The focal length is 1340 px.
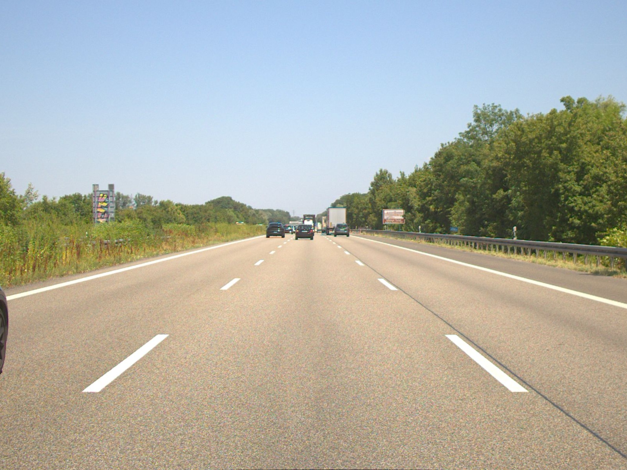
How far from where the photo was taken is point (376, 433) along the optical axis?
9.83 meters

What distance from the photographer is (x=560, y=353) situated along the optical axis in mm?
15949

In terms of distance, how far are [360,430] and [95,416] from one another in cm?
214

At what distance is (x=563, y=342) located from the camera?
17299mm

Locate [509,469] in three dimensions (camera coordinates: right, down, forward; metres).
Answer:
(1.22, 1.45, 8.37)

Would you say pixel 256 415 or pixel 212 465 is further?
pixel 256 415

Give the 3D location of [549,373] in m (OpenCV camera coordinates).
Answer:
(2.41, 1.41, 13.70)

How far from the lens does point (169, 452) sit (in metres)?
8.98

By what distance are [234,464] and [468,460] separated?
59.8 inches

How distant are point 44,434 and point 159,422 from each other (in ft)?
3.38

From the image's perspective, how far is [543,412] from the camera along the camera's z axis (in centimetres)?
1095

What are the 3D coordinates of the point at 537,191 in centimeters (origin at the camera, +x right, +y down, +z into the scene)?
(1201, -232, 7181)

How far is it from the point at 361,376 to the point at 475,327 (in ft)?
21.5

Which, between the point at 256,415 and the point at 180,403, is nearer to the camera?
the point at 256,415

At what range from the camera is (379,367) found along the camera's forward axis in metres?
14.2

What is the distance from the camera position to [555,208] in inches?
2733

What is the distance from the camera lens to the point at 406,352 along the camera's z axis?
15.9 meters

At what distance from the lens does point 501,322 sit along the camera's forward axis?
20.7 m

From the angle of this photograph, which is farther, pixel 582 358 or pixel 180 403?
pixel 582 358

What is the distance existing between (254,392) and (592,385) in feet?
10.8

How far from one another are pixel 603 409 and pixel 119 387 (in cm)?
439

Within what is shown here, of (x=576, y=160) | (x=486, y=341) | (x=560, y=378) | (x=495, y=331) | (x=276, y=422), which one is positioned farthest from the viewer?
(x=576, y=160)

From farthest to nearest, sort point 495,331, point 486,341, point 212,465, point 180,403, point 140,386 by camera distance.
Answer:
point 495,331
point 486,341
point 140,386
point 180,403
point 212,465
